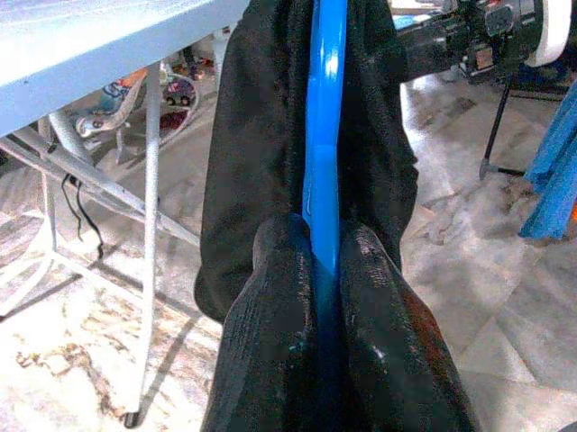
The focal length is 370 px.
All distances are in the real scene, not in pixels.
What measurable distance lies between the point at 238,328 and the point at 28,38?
480 millimetres

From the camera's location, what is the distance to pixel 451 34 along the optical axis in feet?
0.774

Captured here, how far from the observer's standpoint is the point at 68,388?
32.82 inches

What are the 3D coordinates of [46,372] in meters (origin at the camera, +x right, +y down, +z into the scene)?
(-0.576, 0.372, 0.864)

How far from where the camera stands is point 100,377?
845 millimetres

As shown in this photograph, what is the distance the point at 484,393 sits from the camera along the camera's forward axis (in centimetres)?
77.0

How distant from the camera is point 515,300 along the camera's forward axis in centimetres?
92.5

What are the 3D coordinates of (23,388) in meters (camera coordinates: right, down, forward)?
(-0.611, 0.398, 0.841)

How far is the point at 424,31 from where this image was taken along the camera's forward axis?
0.235 metres

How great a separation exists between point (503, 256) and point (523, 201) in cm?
29.0

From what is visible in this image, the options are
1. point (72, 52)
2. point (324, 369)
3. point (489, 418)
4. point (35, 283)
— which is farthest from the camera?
point (35, 283)

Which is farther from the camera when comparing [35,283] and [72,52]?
[35,283]

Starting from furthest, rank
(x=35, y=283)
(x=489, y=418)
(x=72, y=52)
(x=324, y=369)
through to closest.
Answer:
(x=35, y=283) > (x=489, y=418) > (x=72, y=52) > (x=324, y=369)

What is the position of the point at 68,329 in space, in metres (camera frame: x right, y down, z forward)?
(-0.573, 0.298, 0.944)

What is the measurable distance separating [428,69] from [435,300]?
0.802 meters

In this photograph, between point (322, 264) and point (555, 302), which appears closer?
point (322, 264)

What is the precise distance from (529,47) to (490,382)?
2.552 ft

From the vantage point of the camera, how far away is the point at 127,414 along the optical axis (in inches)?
29.95

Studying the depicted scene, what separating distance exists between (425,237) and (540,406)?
0.490m

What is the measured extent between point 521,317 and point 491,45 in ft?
2.833

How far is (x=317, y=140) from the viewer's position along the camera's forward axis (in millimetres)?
88

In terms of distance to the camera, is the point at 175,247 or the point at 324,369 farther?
the point at 175,247

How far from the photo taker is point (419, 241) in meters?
1.087
